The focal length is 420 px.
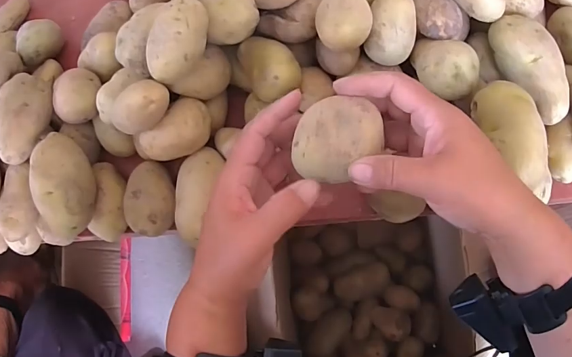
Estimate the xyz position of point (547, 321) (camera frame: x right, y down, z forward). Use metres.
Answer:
(0.184, 0.098, 0.240)

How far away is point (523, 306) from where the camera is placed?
0.825 feet

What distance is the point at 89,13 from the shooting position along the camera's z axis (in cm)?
49.7

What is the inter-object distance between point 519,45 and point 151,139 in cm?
34.9

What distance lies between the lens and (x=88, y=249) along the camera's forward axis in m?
0.630

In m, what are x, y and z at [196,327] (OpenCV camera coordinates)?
(-0.064, 0.104, 0.275)

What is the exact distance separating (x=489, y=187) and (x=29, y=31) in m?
0.520

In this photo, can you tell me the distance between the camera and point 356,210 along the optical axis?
398 mm

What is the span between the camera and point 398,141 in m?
0.307

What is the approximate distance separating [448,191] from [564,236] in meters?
0.090

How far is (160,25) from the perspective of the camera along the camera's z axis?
0.311 m

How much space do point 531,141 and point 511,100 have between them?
1.53 inches

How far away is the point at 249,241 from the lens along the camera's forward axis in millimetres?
270

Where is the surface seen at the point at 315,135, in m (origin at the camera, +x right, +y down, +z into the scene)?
(0.019, -0.028, 0.269)

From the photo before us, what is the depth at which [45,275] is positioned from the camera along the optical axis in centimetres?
58.6

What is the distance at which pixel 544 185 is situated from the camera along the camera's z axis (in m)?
0.345
